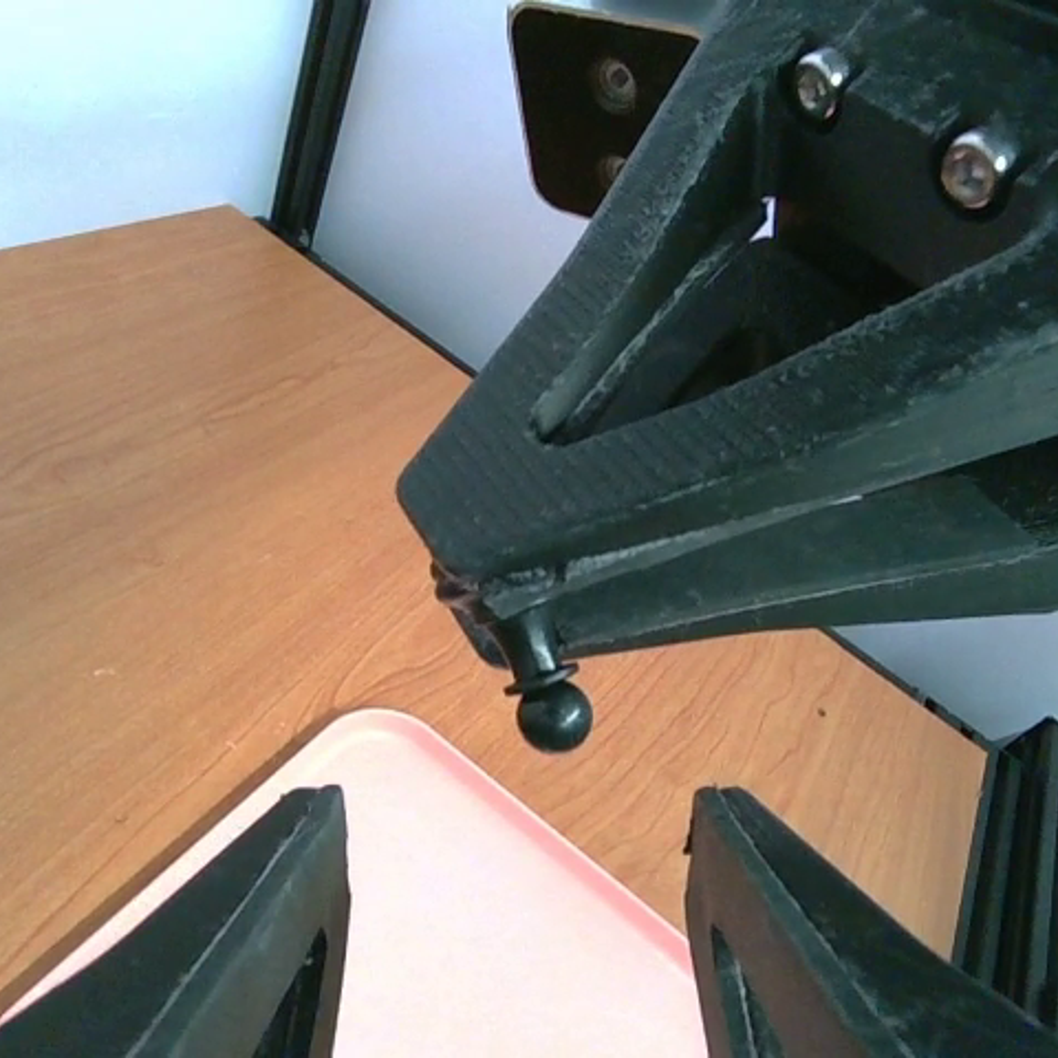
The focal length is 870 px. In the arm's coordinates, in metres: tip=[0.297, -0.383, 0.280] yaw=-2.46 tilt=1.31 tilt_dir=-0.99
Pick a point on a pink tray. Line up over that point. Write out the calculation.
Pink tray: at (494, 942)
Going straight down, the gripper lands at: (520, 844)
Offset right in the picture ≈ 0.087 m (as if seen from straight overhead; perspective puts the point's pixel left of the landing spot)
Offset up in the picture ≈ 0.110 m (as if seen from straight overhead; perspective puts the point's pixel below the landing spot)
Picture right, in the arm's axes = (cos(yaw), sin(yaw)) = (cos(-2.46), sin(-2.46)) = (-0.777, -0.630)
Picture up, in the arm's axes = (-sin(yaw), cos(yaw)) = (0.630, -0.777)
Move = offset right * picture right + offset up * picture up = 0.087 * (-0.777, -0.630) + 0.110 * (0.630, -0.777) = (0.002, -0.140) m
New position = tip + move = (0.297, -0.383) + (0.002, -0.140) = (0.299, -0.523) m
Length of the move = sqrt(0.002^2 + (-0.140)^2) = 0.140 m
Already lined up (within 0.02 m)? 0.140 >= 0.02, so no
